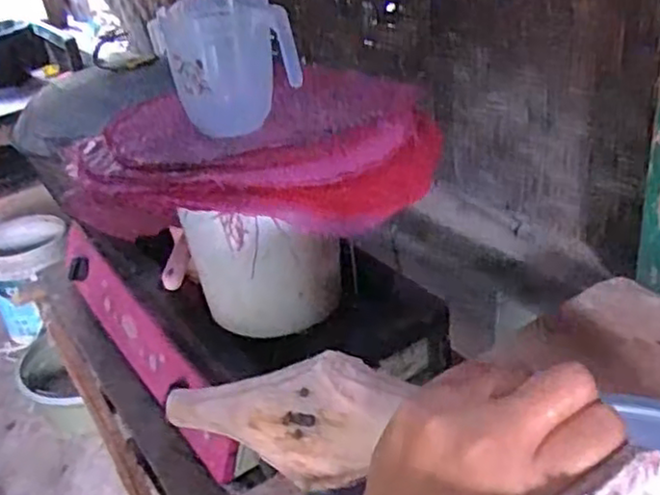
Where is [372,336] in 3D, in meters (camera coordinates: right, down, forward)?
(0.058, 0.123, 0.986)

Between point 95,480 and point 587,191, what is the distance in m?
1.530

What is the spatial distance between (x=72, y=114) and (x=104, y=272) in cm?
28.9

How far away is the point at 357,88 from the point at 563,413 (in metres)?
0.720

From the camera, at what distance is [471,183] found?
1290 millimetres

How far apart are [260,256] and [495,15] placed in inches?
22.66

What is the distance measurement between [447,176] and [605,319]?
0.574m

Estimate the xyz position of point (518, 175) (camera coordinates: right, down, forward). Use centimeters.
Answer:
(31.6, -12.0, 118.8)

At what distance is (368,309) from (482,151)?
1.335ft

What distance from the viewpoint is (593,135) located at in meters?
1.040

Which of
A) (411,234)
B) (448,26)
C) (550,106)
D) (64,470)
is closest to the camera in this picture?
(550,106)

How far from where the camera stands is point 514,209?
121.4 centimetres

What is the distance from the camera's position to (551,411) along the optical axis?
0.265 metres

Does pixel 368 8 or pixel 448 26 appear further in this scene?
pixel 368 8

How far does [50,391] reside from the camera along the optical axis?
2.277 meters

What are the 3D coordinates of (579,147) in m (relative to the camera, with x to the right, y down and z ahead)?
(0.376, -0.150, 1.069)

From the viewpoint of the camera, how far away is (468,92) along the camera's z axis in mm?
1233

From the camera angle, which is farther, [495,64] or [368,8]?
[368,8]

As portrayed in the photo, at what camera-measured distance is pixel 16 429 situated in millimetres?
2198

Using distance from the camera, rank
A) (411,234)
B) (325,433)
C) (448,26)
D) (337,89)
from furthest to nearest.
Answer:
(411,234) → (448,26) → (337,89) → (325,433)

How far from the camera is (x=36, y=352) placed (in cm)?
236.4

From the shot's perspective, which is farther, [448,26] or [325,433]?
[448,26]

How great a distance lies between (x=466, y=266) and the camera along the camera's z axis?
122.6cm
